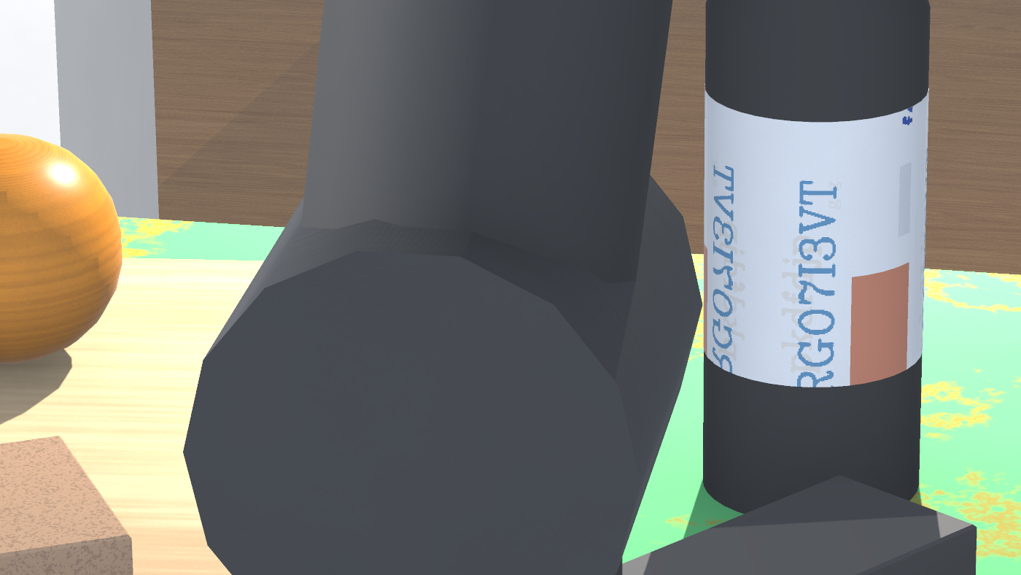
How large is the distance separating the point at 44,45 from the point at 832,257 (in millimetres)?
1943

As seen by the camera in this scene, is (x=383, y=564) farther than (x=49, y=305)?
No

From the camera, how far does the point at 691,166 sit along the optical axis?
3.714 metres

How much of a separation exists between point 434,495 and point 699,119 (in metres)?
2.855

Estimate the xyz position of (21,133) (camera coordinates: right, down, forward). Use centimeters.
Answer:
(-33.3, -10.5, 315.1)

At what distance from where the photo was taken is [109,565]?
1.195 meters

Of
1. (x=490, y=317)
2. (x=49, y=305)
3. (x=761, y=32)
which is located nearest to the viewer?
(x=490, y=317)

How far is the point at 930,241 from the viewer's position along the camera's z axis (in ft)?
11.630

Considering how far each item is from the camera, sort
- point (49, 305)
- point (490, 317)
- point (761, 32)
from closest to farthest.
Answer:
point (490, 317) < point (761, 32) < point (49, 305)

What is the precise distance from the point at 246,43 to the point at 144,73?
0.699m

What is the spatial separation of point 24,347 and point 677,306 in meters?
0.359

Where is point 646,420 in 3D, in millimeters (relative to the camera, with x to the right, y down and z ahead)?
(29, 28, 988)

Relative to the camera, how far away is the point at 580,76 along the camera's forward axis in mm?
969

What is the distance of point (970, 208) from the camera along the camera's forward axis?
3.614 metres

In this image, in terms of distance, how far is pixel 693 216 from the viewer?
360.3 cm

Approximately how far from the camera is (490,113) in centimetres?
96.6

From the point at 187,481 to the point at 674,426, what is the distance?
0.466ft

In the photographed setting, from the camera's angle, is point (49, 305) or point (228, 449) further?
point (49, 305)

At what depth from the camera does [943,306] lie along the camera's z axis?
141.3 centimetres

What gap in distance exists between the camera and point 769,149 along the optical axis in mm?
1223

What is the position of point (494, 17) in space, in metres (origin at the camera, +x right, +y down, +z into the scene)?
(-0.003, -0.056, 0.959)

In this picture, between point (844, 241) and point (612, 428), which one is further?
point (844, 241)
